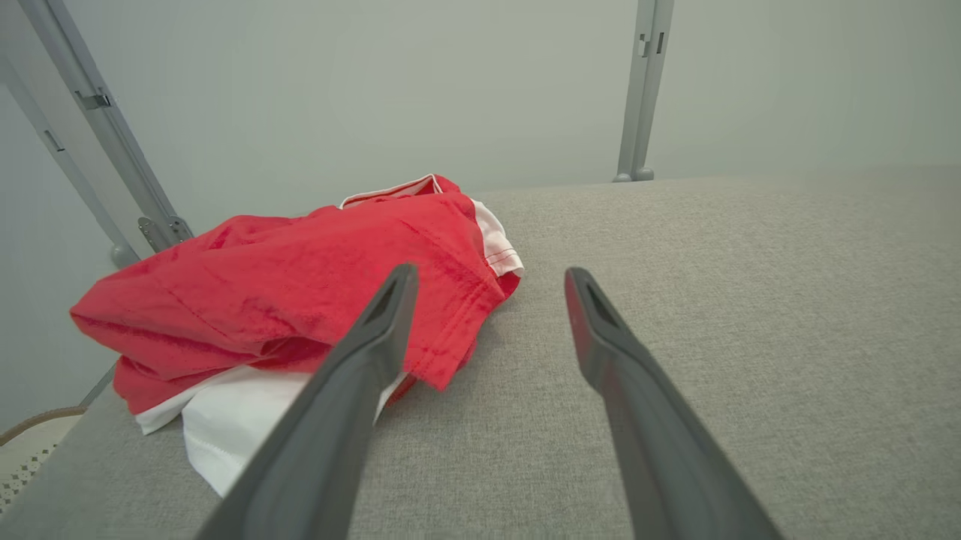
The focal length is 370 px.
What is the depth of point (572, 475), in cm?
18.1
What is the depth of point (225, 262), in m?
0.189
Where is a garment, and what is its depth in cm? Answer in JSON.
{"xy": [301, 292], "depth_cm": 18.5}
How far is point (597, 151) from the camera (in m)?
0.728
